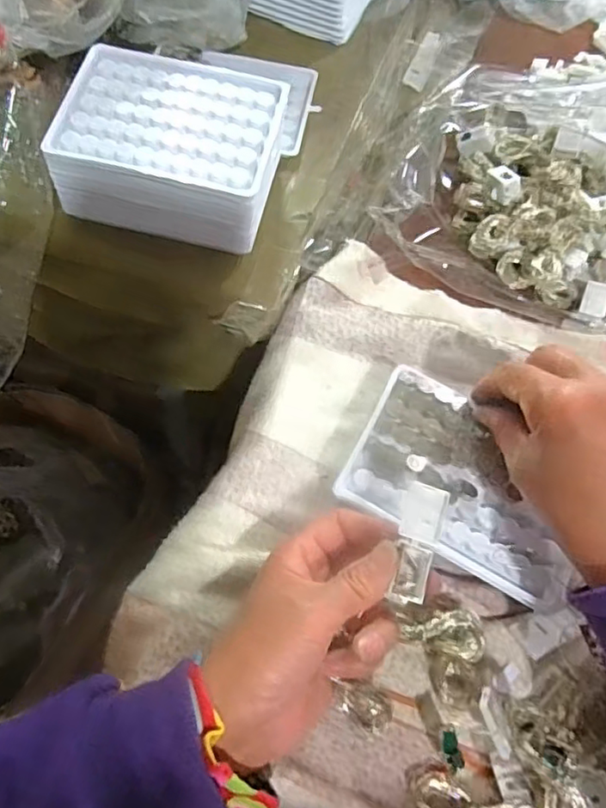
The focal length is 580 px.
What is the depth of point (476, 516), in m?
0.328
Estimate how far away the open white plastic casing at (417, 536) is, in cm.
28.6
